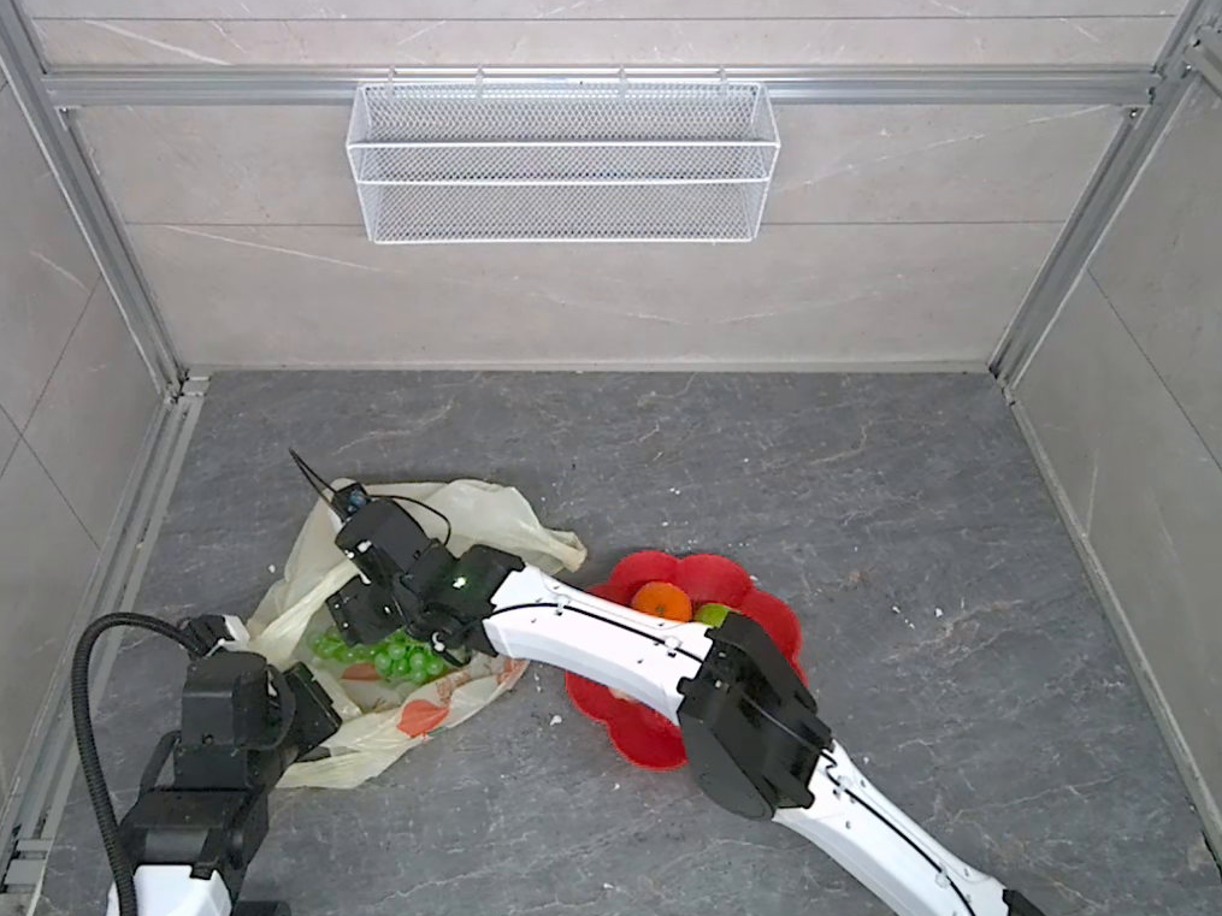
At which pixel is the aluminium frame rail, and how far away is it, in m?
(184, 390), 1.239 m
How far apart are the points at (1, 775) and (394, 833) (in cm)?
42.3
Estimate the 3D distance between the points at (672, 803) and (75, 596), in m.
0.737
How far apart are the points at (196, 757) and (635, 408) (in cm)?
73.0
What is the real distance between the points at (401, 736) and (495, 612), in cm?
21.6
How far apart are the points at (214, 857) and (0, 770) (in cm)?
50.6
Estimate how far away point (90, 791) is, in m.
0.558
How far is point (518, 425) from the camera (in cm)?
117.0
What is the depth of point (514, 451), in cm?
114.1
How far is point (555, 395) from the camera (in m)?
1.205
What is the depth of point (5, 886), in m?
0.836
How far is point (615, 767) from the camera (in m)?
0.882
